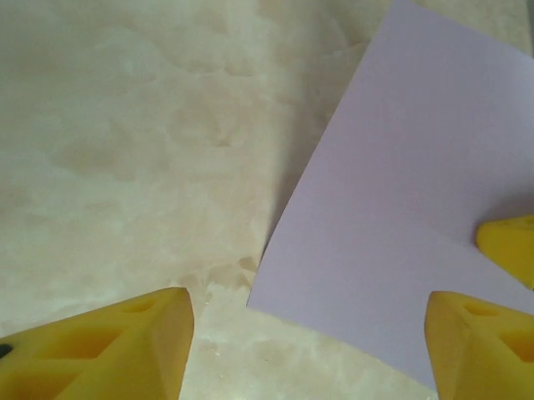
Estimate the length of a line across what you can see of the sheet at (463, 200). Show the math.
True span: about 19.8 cm
Opposite edges: (390, 364), (528, 56)
Span in pixels = sqrt((528 - 390)^2 + (364 - 56)^2) = 338 px
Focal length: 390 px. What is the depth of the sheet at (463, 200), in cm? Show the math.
Depth = focal length * true span / span in pixels = 390 * 19.8 / 338 = 22.8 cm
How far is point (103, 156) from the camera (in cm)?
17.4
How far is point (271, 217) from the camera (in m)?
0.23
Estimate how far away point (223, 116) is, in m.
0.22
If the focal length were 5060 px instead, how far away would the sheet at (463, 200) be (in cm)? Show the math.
Depth = focal length * true span / span in pixels = 5060 * 19.8 / 338 = 296.4 cm
